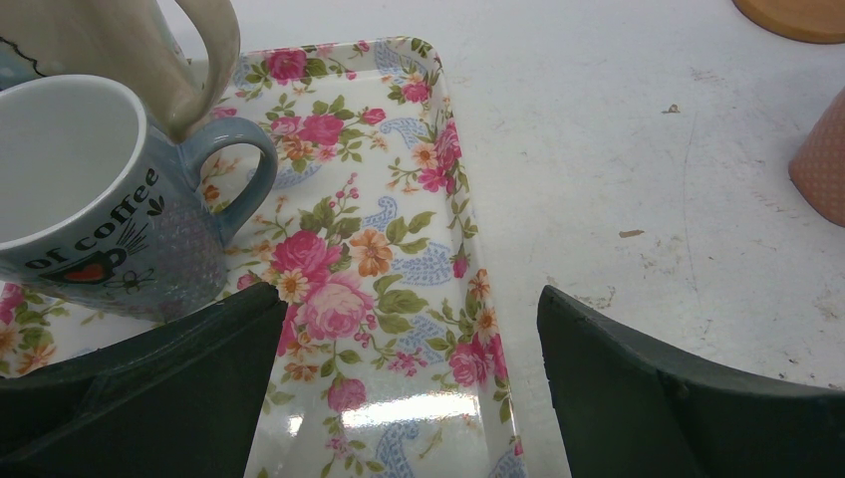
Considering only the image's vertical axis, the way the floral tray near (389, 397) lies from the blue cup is down.
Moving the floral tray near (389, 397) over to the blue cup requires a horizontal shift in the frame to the left.
